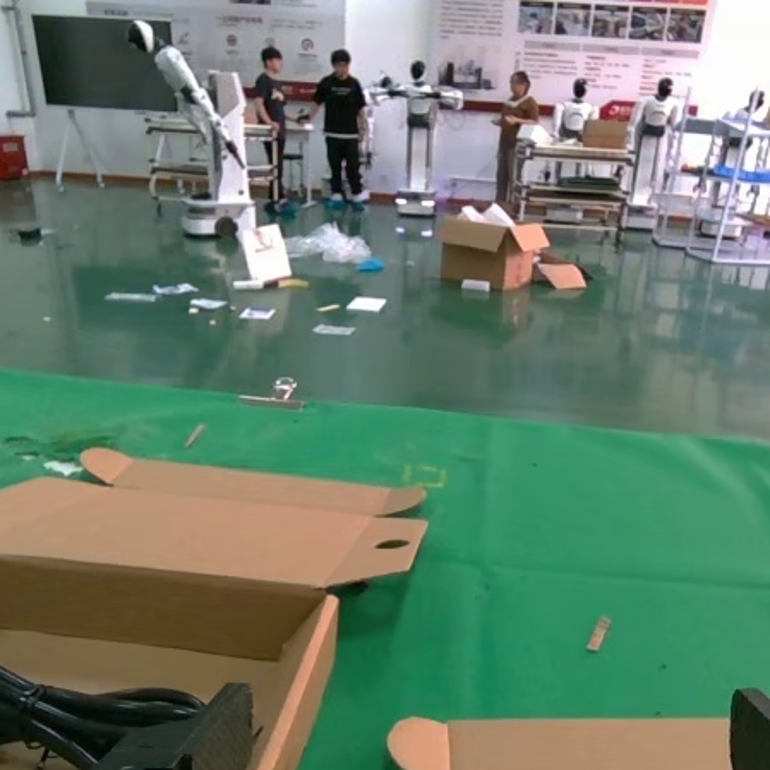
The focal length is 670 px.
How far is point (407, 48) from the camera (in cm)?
564.3
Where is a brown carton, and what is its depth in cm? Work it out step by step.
Pixel: (487, 252)
Opposite edges: (442, 250), (533, 258)
Span in the image = sqrt((533 - 442)^2 + (258 - 250)^2) = 91 px
Real span ≈ 57.6 cm
Distance = focal length * real span / span in the image = 670 * 57.6 / 91 = 424.1 cm
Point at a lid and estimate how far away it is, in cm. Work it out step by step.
Pixel: (117, 470)
Opposite edges: (83, 464), (415, 506)
Span in the image = sqrt((415 - 83)^2 + (506 - 464)^2) = 335 px
Real span ≈ 29.9 cm
Distance = focal length * real span / span in the image = 670 * 29.9 / 335 = 59.8 cm
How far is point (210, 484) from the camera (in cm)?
59.1
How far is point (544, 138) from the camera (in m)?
5.338
